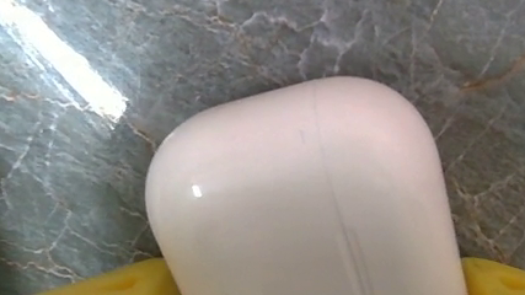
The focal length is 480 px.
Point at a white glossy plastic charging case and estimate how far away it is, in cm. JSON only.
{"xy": [300, 216], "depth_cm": 7.0}
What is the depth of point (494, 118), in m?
0.08
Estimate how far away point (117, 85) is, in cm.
8.0
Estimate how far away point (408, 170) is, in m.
0.07
